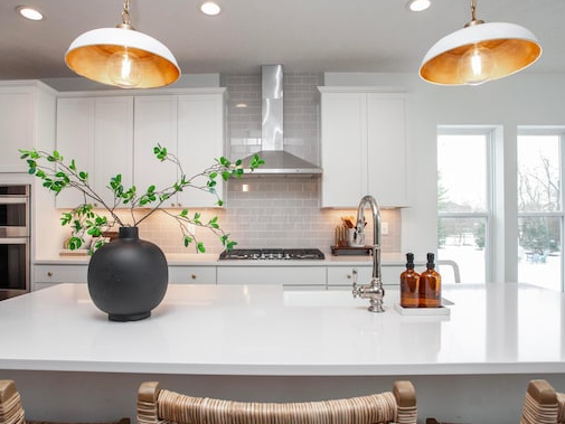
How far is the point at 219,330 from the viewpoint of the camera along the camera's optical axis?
1139 millimetres

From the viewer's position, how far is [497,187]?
3696 mm

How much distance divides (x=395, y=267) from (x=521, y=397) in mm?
1860

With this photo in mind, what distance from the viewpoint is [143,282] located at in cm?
118

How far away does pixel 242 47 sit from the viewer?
3010 millimetres

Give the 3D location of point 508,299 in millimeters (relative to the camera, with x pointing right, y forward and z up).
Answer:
(1016, 1637, -394)

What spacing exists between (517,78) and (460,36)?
123 inches

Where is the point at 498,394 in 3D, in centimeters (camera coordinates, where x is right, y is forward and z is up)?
(69, 117, -59)

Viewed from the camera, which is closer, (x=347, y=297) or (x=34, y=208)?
(x=347, y=297)

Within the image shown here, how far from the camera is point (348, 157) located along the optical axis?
3.29m

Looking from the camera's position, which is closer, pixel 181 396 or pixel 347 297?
pixel 181 396

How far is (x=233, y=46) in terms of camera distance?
299cm

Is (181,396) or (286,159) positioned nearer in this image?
(181,396)

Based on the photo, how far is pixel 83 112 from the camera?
323cm

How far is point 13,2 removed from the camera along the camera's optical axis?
230 cm

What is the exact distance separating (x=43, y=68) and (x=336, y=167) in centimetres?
297

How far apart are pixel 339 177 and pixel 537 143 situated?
224 centimetres

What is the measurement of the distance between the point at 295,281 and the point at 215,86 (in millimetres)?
2059

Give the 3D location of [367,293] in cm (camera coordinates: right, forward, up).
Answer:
(33, 140, -32)

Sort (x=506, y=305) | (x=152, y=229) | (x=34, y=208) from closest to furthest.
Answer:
(x=506, y=305), (x=34, y=208), (x=152, y=229)

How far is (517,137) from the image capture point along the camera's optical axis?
373 centimetres

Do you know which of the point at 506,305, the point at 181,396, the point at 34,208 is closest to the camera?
the point at 181,396

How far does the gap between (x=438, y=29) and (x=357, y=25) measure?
643 millimetres
